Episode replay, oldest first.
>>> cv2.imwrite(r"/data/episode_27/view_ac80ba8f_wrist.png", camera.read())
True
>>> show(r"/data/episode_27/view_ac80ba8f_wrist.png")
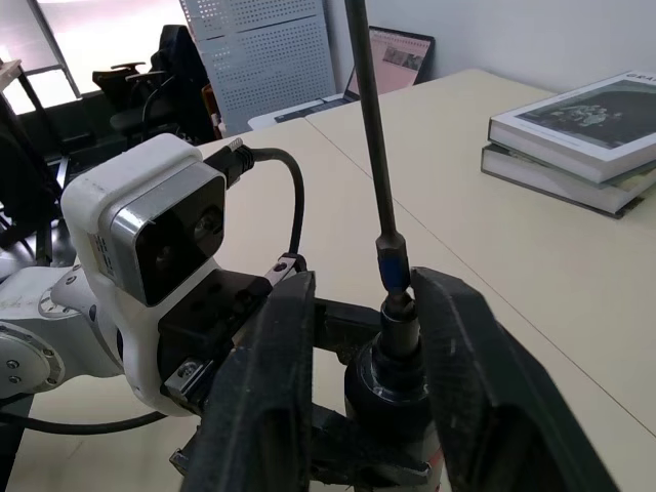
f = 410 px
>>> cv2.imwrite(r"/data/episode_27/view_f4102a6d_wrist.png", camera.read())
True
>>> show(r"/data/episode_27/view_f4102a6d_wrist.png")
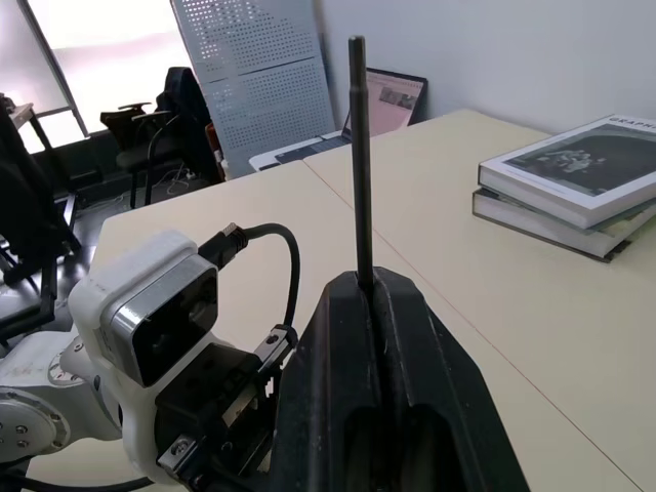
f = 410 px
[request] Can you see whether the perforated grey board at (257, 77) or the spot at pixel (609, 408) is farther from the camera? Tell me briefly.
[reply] Looks like the perforated grey board at (257, 77).
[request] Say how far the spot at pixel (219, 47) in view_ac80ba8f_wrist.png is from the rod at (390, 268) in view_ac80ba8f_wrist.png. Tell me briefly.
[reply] Roughly 144.6 centimetres in a straight line.
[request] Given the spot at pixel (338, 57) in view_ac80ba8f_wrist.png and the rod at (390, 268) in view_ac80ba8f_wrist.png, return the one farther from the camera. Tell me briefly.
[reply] The spot at pixel (338, 57) in view_ac80ba8f_wrist.png sits farther back.
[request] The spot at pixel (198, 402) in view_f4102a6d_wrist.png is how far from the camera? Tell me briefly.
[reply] Looks like 15.9 centimetres.
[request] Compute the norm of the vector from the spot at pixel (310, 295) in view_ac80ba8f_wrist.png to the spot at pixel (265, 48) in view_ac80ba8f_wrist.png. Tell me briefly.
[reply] Looks like 145.5 centimetres.
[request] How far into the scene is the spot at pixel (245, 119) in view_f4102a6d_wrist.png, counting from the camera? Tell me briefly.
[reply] That's 145.5 centimetres.
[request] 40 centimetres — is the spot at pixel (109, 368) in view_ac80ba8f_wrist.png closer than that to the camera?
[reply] yes
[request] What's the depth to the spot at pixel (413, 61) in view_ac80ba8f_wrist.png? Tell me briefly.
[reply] Somewhere near 94.4 centimetres.
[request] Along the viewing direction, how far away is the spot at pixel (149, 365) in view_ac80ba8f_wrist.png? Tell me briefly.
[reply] Roughly 16.1 centimetres from the viewpoint.
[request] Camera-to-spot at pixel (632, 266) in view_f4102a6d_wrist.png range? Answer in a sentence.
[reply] The camera is 38.9 centimetres from the spot at pixel (632, 266) in view_f4102a6d_wrist.png.
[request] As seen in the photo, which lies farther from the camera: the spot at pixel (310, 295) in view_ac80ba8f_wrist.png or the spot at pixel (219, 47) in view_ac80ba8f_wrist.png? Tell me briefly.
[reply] That's the spot at pixel (219, 47) in view_ac80ba8f_wrist.png.
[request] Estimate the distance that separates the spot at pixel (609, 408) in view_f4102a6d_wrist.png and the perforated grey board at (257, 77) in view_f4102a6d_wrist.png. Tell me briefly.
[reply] About 139.1 centimetres apart.
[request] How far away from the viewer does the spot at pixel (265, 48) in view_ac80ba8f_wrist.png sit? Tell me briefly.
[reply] 135.6 centimetres or so.
